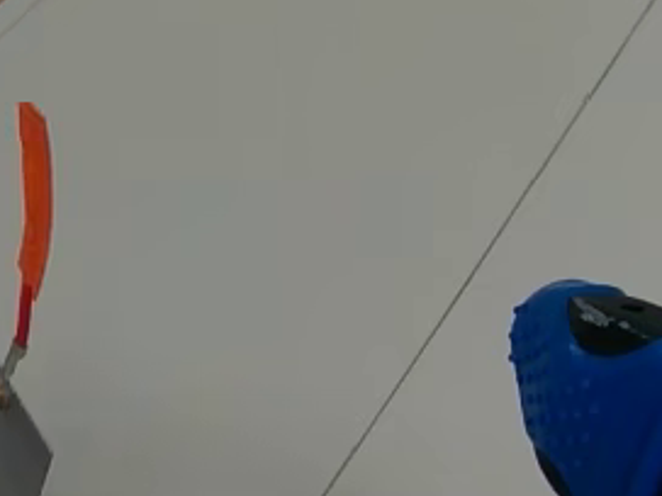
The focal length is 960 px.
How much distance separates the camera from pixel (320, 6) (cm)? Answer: 45.8
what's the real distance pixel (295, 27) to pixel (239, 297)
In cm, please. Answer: 15.1
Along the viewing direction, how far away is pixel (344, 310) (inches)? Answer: 14.0
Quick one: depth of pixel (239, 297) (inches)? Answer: 14.2
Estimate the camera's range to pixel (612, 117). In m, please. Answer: 0.405
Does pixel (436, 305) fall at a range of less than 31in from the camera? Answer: yes
